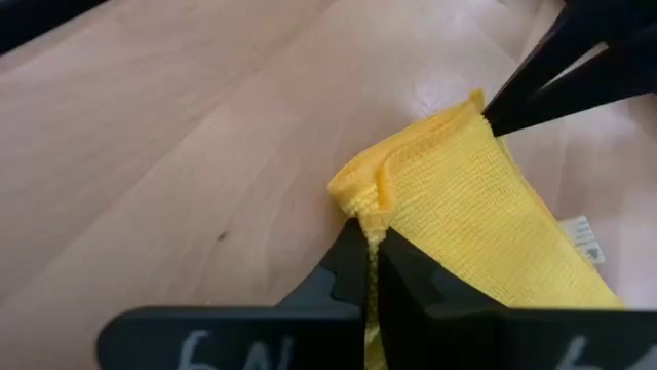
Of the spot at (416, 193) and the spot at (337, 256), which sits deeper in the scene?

The spot at (416, 193)

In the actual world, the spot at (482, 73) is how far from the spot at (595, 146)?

About 3.2 inches

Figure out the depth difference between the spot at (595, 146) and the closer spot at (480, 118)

About 1.7 inches

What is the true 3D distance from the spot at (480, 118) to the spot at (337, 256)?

About 3.5 inches

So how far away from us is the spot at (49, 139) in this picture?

About 2.9 inches

